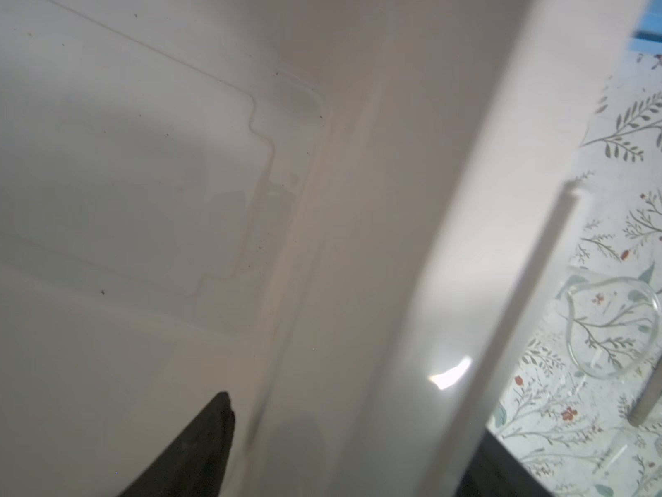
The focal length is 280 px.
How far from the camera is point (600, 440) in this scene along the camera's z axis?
25.5 cm

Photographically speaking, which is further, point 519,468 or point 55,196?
point 55,196

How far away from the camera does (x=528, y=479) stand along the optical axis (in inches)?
2.37

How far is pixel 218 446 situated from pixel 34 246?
8.10 inches

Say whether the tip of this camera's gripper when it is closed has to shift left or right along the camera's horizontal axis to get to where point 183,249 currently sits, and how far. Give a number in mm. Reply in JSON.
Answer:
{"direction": "left", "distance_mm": 104}

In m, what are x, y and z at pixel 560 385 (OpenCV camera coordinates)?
(0.201, 0.112, 0.242)

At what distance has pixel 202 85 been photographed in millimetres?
181

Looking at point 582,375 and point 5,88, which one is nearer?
point 5,88

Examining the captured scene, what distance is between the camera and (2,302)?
0.193 meters

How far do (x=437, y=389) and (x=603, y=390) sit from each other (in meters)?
0.307

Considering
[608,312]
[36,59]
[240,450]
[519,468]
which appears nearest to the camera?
[519,468]

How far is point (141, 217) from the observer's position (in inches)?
7.55

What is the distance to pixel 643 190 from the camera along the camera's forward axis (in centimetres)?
21.8

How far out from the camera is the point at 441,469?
0.061m

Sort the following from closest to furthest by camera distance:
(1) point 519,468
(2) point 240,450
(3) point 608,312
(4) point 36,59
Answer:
1. (1) point 519,468
2. (2) point 240,450
3. (4) point 36,59
4. (3) point 608,312

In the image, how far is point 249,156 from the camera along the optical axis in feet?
0.623

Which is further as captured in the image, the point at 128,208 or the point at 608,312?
the point at 608,312

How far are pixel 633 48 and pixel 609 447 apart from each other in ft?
1.040

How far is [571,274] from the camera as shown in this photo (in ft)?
0.739

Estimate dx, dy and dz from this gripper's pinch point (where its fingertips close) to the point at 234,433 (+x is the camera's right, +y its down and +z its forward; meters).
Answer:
(-0.033, 0.008, 0.001)

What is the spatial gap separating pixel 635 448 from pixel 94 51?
53.0cm

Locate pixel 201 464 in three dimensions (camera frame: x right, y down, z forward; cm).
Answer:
(-3.4, 5.3, 7.4)

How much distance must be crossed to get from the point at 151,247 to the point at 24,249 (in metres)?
0.081

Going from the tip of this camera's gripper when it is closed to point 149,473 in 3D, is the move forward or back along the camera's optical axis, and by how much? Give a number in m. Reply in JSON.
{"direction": "back", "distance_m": 0.031}

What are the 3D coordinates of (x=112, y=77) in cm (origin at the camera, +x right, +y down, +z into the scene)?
(-13.8, -10.1, 17.7)

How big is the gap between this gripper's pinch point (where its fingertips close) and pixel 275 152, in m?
0.152

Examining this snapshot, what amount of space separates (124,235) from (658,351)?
1.463ft
